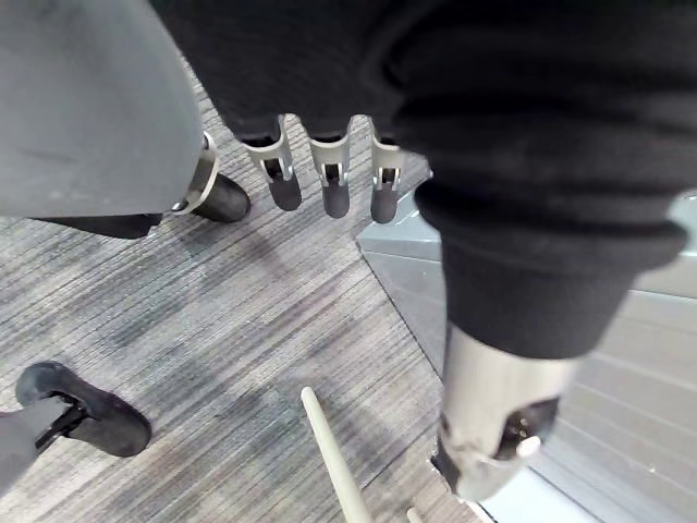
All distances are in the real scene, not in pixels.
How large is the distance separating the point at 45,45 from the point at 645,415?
1.227 ft

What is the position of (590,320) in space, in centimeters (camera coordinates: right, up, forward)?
(3.8, -0.8, 5.4)

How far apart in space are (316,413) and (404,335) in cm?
22.5

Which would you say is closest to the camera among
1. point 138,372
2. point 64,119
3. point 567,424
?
point 64,119

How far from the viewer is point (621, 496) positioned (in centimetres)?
33.7

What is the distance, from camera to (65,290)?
468 mm

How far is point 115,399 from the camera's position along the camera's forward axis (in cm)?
49.4

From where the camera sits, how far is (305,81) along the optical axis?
6.1 centimetres

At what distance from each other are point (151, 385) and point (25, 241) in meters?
0.263

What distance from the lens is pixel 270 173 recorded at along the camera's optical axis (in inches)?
5.69

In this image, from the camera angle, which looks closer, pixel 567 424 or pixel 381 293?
pixel 567 424

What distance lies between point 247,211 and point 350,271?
7.86 inches

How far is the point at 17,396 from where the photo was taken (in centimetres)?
45.5

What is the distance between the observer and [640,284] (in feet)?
0.575

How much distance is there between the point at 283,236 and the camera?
1.806 feet

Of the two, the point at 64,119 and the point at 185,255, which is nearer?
the point at 64,119

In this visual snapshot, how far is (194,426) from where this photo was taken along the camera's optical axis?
53.3cm

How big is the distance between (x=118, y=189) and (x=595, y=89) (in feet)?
0.664

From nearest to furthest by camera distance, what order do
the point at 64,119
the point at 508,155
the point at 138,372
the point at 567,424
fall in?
the point at 508,155 → the point at 64,119 → the point at 567,424 → the point at 138,372

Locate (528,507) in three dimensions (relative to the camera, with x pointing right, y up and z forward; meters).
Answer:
(0.293, -0.403, 0.560)

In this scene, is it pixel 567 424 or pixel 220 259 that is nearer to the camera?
pixel 567 424

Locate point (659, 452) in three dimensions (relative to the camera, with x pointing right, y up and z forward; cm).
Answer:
(22.1, -13.3, 23.8)

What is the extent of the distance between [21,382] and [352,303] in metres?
0.491
